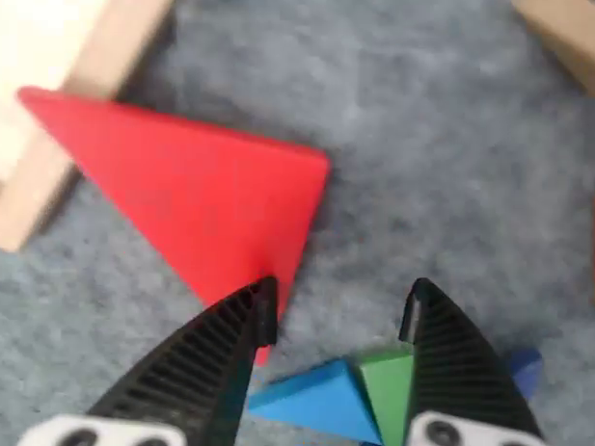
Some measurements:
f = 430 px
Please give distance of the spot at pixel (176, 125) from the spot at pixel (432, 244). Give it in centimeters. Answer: 7.5 cm
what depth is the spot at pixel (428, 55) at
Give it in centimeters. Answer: 10.3 cm
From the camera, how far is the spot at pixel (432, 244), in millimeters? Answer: 123 mm
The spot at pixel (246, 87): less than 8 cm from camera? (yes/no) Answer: No
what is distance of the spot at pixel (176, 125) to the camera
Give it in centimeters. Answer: 9.5 cm
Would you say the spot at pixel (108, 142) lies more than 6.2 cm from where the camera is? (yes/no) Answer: Yes
